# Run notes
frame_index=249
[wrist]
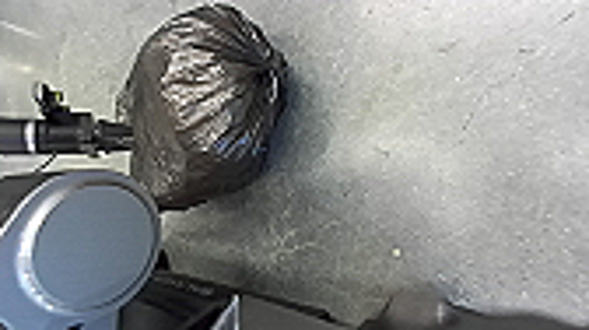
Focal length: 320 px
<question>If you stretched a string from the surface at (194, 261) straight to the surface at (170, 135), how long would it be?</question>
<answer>They're about 0.333m apart.</answer>
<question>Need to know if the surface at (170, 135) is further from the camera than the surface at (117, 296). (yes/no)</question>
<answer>yes</answer>
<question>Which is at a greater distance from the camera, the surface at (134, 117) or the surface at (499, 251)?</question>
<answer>The surface at (134, 117) is more distant.</answer>
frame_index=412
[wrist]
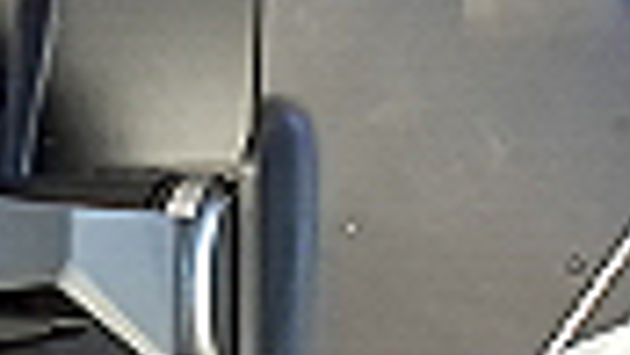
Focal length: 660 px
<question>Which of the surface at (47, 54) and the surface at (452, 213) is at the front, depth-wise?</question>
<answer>Should be the surface at (452, 213).</answer>
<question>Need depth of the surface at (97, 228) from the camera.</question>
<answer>I'd say 0.267m.</answer>
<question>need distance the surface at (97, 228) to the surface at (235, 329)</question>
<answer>Looks like 0.121m.</answer>
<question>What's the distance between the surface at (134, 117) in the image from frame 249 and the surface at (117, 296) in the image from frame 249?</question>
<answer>About 0.277m, straight-line.</answer>
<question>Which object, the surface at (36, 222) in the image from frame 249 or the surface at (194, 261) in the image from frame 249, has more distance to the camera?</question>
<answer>The surface at (194, 261) in the image from frame 249 is the farther one.</answer>
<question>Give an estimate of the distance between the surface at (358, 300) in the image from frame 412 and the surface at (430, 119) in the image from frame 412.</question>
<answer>About 0.112m, straight-line.</answer>
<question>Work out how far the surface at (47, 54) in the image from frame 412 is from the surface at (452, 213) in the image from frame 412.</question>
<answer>That's roughly 0.320m.</answer>
